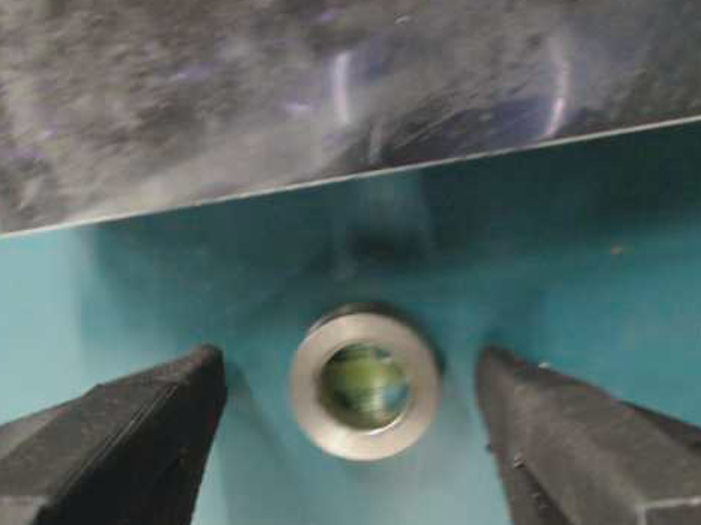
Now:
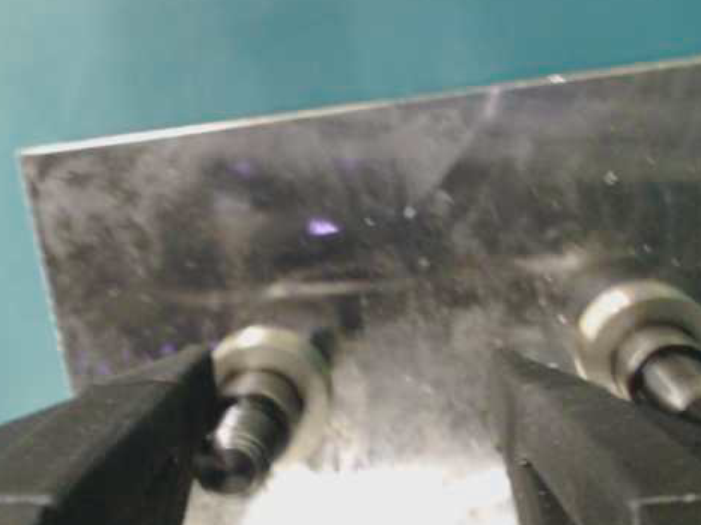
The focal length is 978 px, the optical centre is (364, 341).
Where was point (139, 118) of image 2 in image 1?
out of view
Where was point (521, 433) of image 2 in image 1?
on the gripper
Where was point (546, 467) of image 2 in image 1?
on the gripper
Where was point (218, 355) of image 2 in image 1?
moved
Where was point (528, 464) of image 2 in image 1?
on the gripper
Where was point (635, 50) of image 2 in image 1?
out of view
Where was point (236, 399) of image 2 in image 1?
moved
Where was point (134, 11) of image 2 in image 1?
out of view
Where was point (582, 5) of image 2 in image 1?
out of view
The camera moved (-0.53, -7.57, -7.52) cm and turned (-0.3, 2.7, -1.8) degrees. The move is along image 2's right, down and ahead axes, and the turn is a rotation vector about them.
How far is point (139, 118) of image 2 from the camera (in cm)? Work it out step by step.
In image 1: out of view, so can't triangulate
Estimated depth ≈ 21.2 cm
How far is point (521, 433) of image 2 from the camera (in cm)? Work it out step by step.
In image 1: it moves with the camera, so can't triangulate
Estimated depth ≈ 14.1 cm
